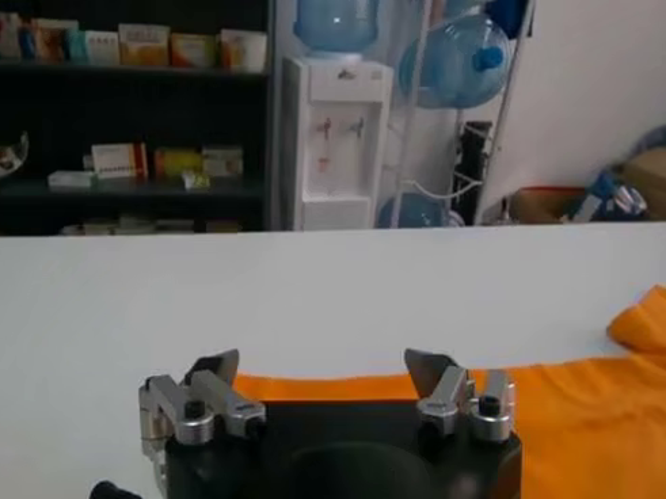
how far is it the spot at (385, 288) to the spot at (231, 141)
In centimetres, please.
140.9
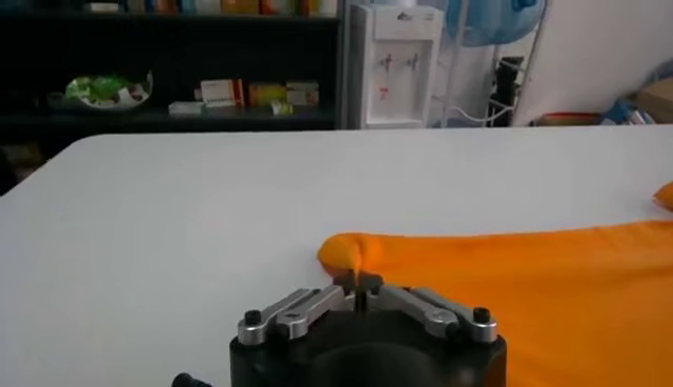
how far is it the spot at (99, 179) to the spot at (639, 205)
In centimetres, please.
53.3
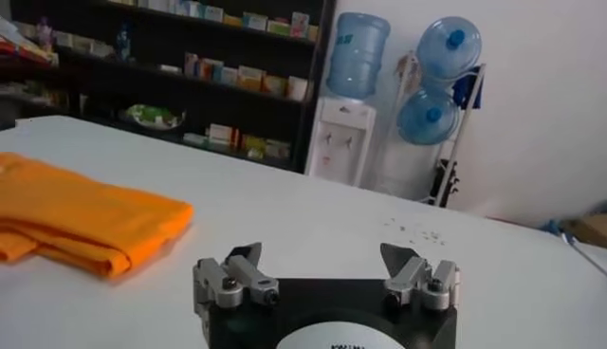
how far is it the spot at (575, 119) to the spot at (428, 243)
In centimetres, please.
182.4
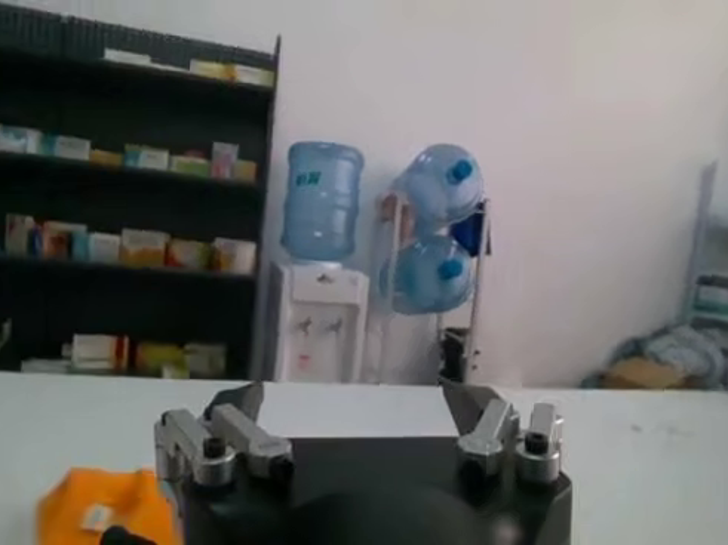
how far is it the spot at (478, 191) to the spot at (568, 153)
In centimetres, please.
80.6
